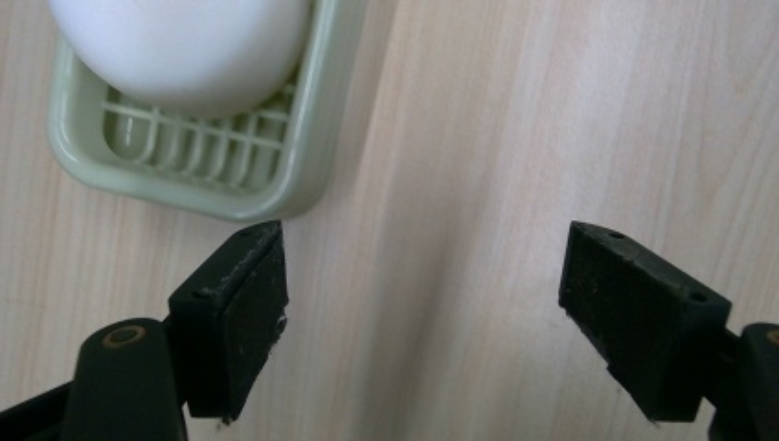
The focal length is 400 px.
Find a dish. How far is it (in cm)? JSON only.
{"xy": [184, 180], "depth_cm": 12.6}
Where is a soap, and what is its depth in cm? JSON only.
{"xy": [179, 43], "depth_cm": 10.1}
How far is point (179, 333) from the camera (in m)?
0.066
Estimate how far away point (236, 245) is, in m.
0.082
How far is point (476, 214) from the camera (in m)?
0.150
